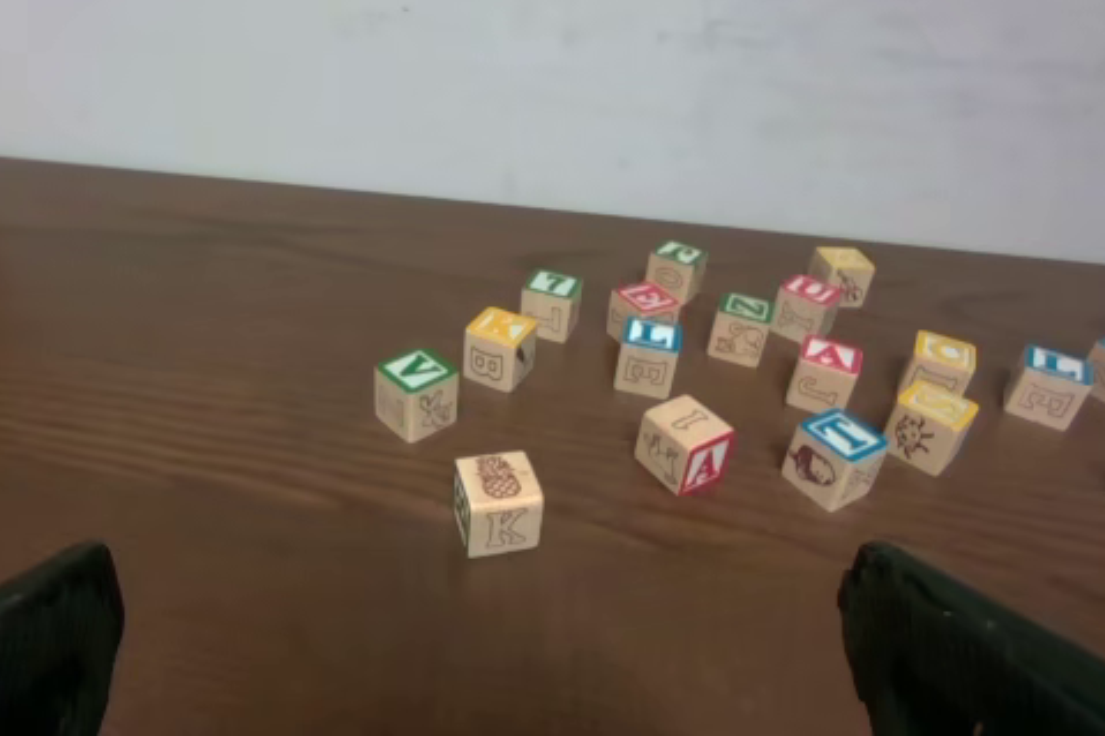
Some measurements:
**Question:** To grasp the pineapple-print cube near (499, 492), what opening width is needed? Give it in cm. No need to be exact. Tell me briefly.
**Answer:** About 3 centimeters, judging by the image.

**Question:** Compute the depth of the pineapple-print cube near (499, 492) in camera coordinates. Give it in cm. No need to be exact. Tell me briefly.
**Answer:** 30 centimeters.

